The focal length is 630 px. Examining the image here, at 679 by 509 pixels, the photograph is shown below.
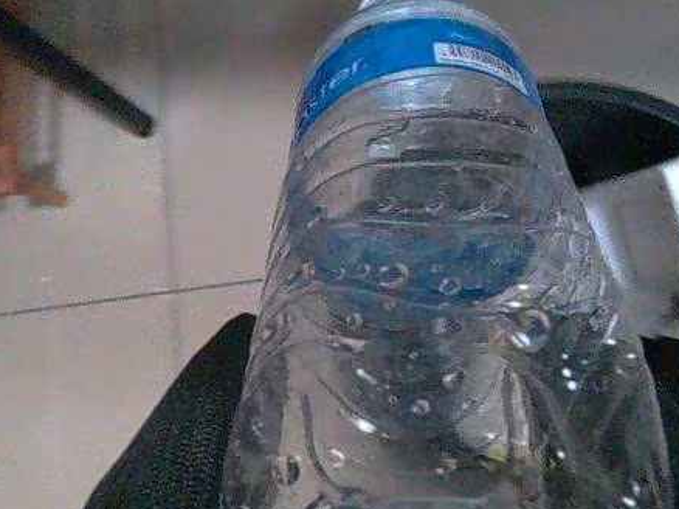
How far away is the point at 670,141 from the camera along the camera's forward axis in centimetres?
35.5

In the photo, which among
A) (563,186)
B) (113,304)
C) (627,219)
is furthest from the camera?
(113,304)

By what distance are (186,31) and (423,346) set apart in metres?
0.701

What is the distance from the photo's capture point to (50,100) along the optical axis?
2.387 ft

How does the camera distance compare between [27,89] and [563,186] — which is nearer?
[563,186]

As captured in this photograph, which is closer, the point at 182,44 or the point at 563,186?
the point at 563,186

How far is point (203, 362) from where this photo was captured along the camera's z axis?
0.078 meters

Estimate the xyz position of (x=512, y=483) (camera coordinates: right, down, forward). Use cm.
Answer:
(1.7, 2.3, 6.1)

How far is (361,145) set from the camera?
0.106 metres

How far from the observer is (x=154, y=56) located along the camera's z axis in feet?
2.315

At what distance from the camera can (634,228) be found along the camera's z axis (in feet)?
1.210

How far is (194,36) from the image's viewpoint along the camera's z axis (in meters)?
0.698

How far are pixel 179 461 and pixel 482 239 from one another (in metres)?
0.046

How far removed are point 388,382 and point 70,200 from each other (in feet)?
2.359

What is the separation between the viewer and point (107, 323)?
0.691 metres

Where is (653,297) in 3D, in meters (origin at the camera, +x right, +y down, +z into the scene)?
(0.186, 0.025, 0.370)

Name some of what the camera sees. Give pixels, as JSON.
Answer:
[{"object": "water bottle", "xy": [441, 343]}]

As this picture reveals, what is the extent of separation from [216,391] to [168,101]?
2.207 feet
